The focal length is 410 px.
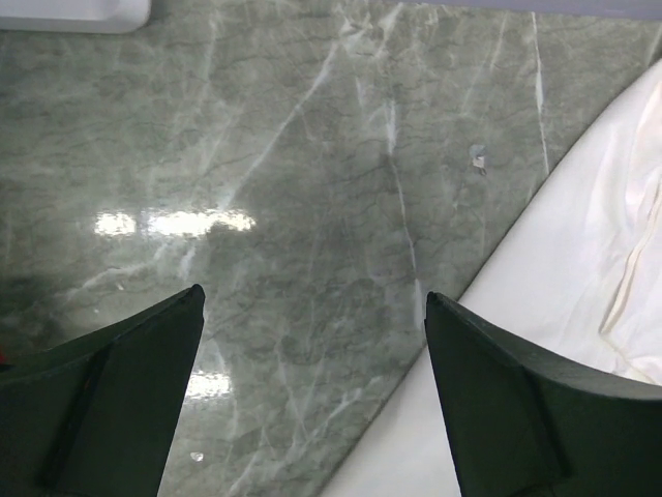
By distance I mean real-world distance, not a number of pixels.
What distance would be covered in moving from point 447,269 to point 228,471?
186 mm

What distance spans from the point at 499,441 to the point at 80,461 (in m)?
0.09

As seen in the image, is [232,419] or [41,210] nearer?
[41,210]

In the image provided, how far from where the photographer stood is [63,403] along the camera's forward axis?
0.238 ft

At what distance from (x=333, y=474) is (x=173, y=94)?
0.25m

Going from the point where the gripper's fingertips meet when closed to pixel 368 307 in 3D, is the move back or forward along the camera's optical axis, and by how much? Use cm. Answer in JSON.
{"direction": "forward", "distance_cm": 10.3}

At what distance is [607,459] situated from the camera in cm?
5.6

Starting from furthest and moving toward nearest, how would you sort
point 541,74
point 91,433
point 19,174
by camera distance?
point 541,74, point 19,174, point 91,433

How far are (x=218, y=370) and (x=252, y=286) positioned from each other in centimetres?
5.5

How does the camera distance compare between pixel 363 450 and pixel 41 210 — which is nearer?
pixel 41 210

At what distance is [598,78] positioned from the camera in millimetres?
258

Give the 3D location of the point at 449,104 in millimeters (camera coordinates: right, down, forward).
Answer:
(73, -90, 246)

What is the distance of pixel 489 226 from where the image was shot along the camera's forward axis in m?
0.26

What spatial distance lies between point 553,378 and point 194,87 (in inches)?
8.81

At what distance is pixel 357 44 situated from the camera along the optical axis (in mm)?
235

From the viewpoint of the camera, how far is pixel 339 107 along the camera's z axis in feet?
0.78

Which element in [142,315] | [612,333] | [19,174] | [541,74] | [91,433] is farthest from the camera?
[612,333]

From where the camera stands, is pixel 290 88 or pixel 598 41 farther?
pixel 598 41

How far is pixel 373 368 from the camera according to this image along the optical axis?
0.26 meters

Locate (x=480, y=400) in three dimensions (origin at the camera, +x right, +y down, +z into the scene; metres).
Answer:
(0.036, 0.035, 0.095)

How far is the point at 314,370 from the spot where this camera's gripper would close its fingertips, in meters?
0.12

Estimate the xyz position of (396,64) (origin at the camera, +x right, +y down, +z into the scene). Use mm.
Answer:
(40, -111, 240)

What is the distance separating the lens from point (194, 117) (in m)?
0.23

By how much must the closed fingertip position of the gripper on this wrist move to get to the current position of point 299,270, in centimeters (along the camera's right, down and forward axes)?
(-1.2, -0.6, 9.5)

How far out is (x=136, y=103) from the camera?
0.22m

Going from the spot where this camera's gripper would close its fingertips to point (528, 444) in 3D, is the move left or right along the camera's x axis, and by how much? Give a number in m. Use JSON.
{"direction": "right", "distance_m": 0.042}

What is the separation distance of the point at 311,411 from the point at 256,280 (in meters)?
0.09
